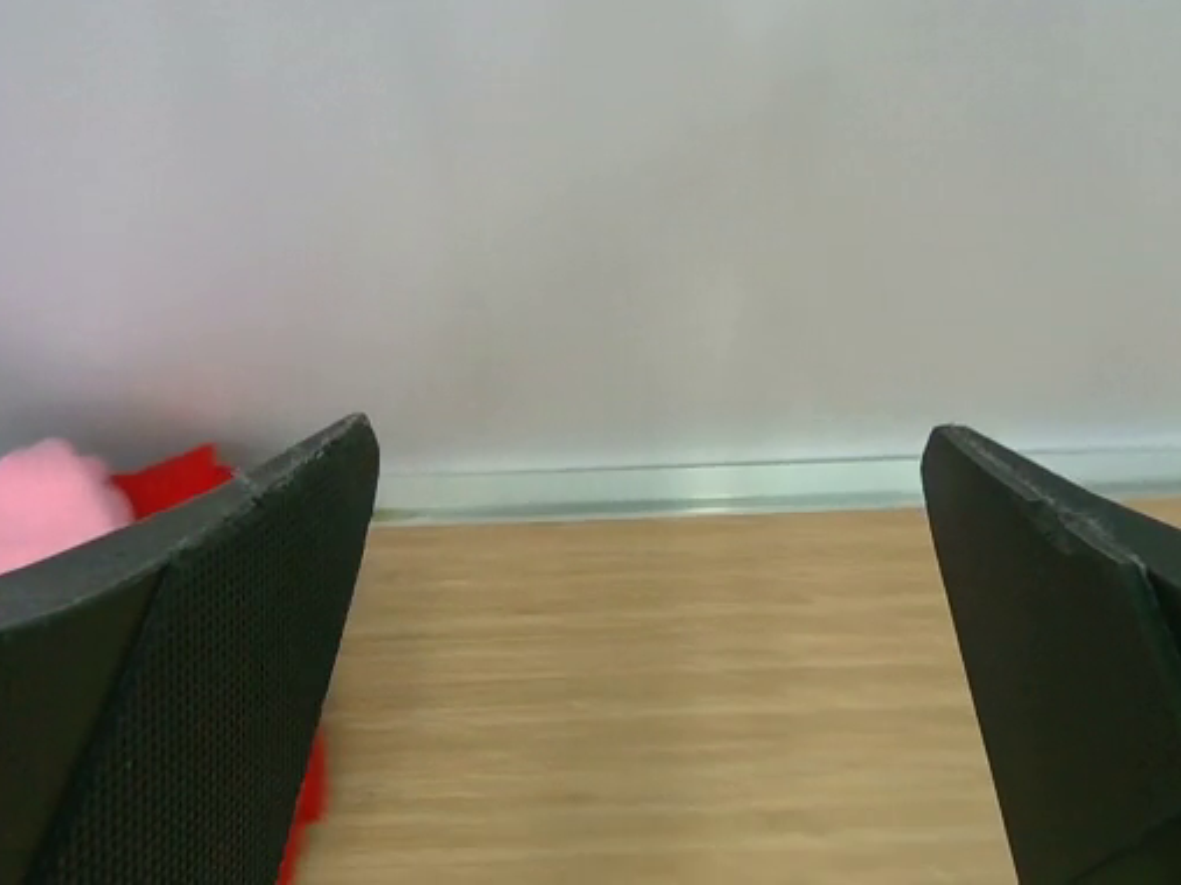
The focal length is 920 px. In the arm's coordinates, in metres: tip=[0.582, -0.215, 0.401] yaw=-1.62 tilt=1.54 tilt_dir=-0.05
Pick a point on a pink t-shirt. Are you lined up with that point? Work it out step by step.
Pink t-shirt: pixel (17, 501)
Going straight down, the gripper lands at: (680, 839)
Gap right in the picture ≈ -0.324 m
Gap up in the picture ≈ 0.131 m
Picture right, in the arm's axes = (cos(yaw), sin(yaw)) = (cos(-1.62), sin(-1.62)) = (-0.049, -0.999)
Picture up, in the arm's axes = (-sin(yaw), cos(yaw)) = (0.999, -0.049)
Move = gap right * picture right + gap up * picture up = -0.324 * (-0.049, -0.999) + 0.131 * (0.999, -0.049) = (0.147, 0.317) m
Goal = tip + move = (0.582, -0.215) + (0.147, 0.317) = (0.729, 0.102) m
Length of the move = sqrt(0.147^2 + 0.317^2) = 0.349 m
Lined up (within 0.02 m)? 0.349 >= 0.02, so no
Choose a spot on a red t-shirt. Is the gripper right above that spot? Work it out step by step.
Red t-shirt: pixel (175, 473)
Going straight down, the gripper lands at: (680, 839)
Gap right in the picture ≈ -0.270 m
Gap up in the picture ≈ 0.164 m
Picture right, in the arm's axes = (cos(yaw), sin(yaw)) = (cos(-1.62), sin(-1.62)) = (-0.049, -0.999)
Picture up, in the arm's axes = (-sin(yaw), cos(yaw)) = (0.999, -0.049)
Move = gap right * picture right + gap up * picture up = -0.270 * (-0.049, -0.999) + 0.164 * (0.999, -0.049) = (0.177, 0.262) m
Goal = tip + move = (0.582, -0.215) + (0.177, 0.262) = (0.759, 0.047) m
Length of the move = sqrt(0.177^2 + 0.262^2) = 0.316 m
Lined up (within 0.02 m)? 0.316 >= 0.02, so no
